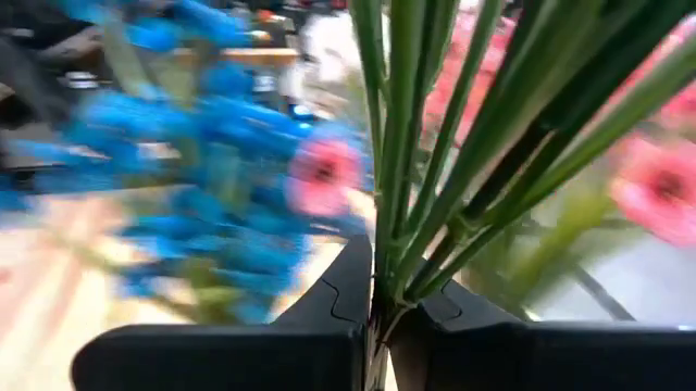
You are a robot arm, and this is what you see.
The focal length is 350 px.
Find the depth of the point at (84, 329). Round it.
around 0.41 m
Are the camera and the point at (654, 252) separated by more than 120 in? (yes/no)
no
